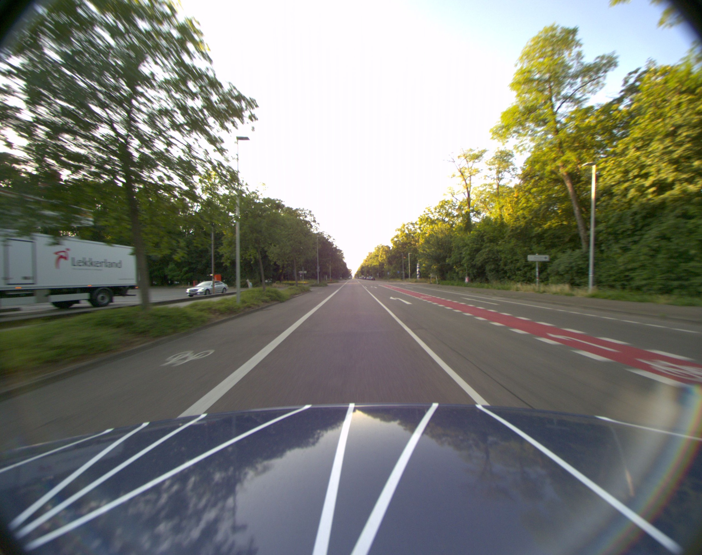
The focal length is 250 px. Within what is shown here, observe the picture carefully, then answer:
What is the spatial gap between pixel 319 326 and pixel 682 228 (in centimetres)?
1772

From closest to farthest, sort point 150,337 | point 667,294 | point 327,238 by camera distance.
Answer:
1. point 150,337
2. point 667,294
3. point 327,238

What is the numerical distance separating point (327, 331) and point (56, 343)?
5773 mm

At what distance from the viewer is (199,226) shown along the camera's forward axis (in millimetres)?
8279

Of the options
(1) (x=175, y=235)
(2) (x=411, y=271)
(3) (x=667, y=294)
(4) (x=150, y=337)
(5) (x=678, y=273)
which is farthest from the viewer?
(2) (x=411, y=271)

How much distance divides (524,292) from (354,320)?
62.0ft

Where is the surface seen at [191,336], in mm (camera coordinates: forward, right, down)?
(7478, -4879, 1696)

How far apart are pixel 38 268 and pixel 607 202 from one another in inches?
1309

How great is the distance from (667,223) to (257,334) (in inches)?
772

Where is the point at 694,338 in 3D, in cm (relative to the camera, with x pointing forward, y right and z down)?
(652, 904, 155)

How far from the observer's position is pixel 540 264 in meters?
22.0

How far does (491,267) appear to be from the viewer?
2741 cm

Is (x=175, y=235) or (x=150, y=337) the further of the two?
(x=175, y=235)

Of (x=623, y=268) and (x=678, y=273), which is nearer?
(x=678, y=273)

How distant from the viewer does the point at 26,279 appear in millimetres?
10868

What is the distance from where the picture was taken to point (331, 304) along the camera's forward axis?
48.6ft

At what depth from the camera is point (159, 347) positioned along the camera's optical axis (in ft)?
20.5

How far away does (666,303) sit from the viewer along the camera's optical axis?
1188 cm

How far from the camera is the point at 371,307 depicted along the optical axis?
12839 millimetres

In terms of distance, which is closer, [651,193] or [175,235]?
[175,235]

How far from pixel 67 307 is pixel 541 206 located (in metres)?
38.5

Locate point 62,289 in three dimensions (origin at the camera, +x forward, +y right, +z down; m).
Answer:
(12.26, -14.39, 0.46)

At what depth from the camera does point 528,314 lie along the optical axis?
34.6 ft
